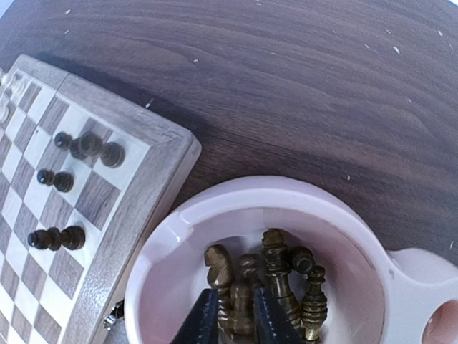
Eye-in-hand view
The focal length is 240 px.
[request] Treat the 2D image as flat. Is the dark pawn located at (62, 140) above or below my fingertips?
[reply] Above
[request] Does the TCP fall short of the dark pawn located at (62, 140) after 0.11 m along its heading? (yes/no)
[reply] No
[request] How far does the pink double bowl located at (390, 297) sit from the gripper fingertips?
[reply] 7.3 cm
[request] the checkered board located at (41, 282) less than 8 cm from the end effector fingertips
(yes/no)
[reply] No
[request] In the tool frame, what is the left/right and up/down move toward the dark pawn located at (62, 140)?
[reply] Left 10.9 cm / up 5.3 cm
